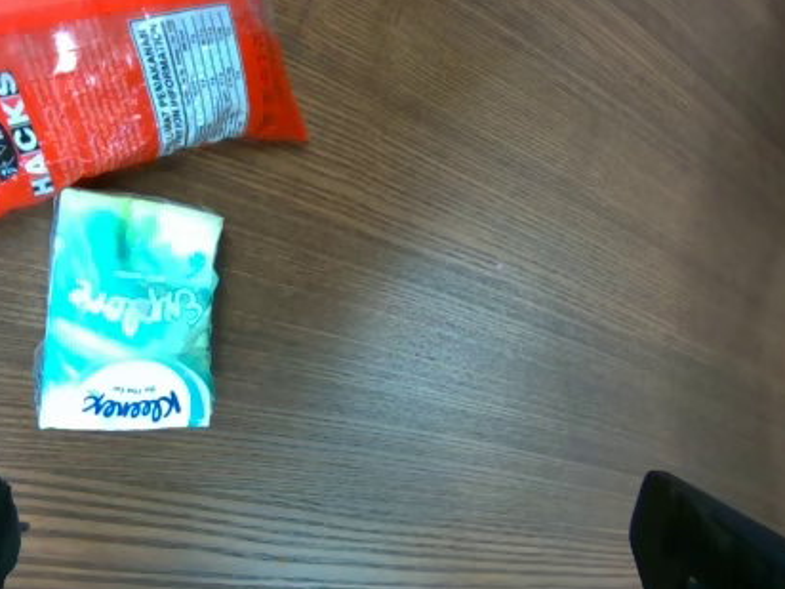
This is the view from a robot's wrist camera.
Question: To grab the packet near column 126, row 380, do I steer left or right? Use a full sentence.
Answer: In this image, the packet near column 126, row 380 sits on the gripper's left.

Question: To grab the red snack bag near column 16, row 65, do I steer left or right? Use a full sentence.
Answer: In this image, the red snack bag sits on the gripper's left.

Question: Along the gripper's forward direction, how far do the fingertips have left to the packet near column 126, row 380? Use a full sentence.
Answer: Moving straight along its axis, the tool tip reaches the level of the packet near column 126, row 380 after 86 mm.

Question: How far is the red snack bag in front of your fingers, counting only the gripper's forward direction? Use a full sentence.
Answer: Ignoring sideways offset, the red snack bag is ahead of the fingertips along the tool axis by 97 mm.

